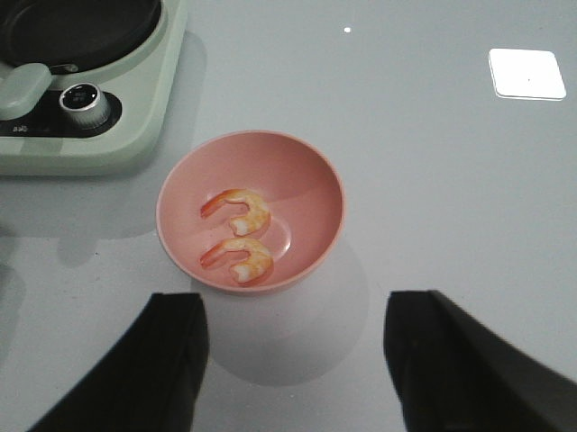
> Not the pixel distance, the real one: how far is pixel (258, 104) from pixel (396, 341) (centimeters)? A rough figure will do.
Roughly 37 centimeters in a straight line.
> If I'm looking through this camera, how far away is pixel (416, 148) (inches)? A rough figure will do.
That's 16 inches.
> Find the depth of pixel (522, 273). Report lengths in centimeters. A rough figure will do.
Maybe 35 centimeters.
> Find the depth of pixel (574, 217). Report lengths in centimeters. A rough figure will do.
The camera is 37 centimeters from pixel (574, 217).
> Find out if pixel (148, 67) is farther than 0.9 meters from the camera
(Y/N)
N
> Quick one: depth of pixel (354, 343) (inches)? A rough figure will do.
I'd say 13 inches.
